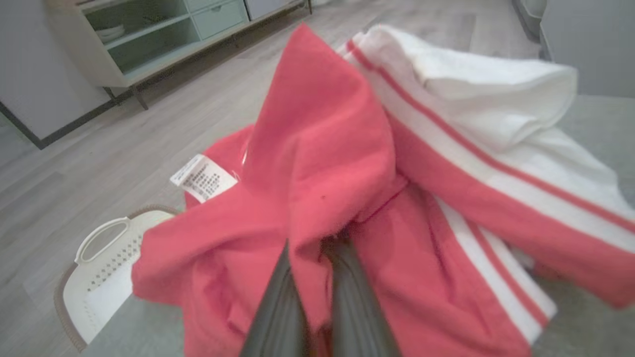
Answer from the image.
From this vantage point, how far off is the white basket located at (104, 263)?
around 48.8 centimetres
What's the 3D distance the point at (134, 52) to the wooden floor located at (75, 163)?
around 71.2 centimetres
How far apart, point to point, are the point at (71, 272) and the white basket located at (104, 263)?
around 6.0 centimetres
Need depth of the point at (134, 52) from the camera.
around 131.4 centimetres
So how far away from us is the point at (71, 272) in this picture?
around 43.1 centimetres
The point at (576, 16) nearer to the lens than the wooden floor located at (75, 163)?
yep
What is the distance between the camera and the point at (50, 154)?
around 113.7 centimetres
